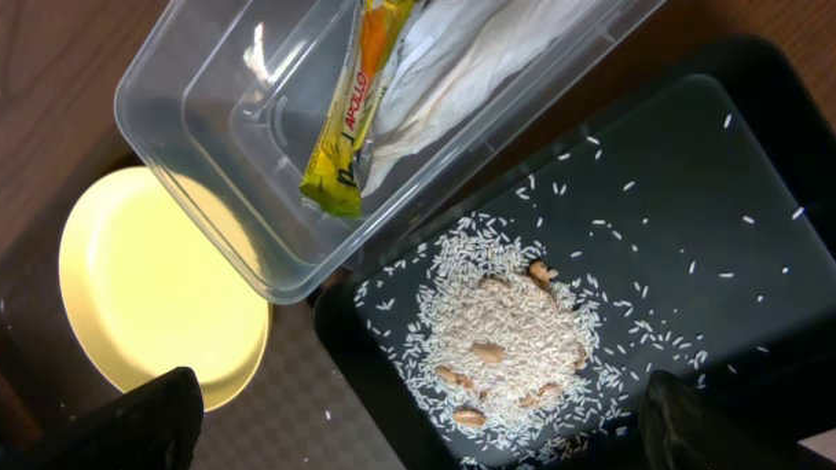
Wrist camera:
**Question:** How far past the fingertips, in the pointing direction, is the tray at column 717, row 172, in cm? A rough figure will do.
**Answer:** About 16 cm, forward only.

**Question:** what in-plane offset gets the end effector aligned with the tray in the wrist cam view
I need it in cm. A rough figure will do.
**Answer:** Needs 16 cm to the right and 1 cm up to point at the tray.

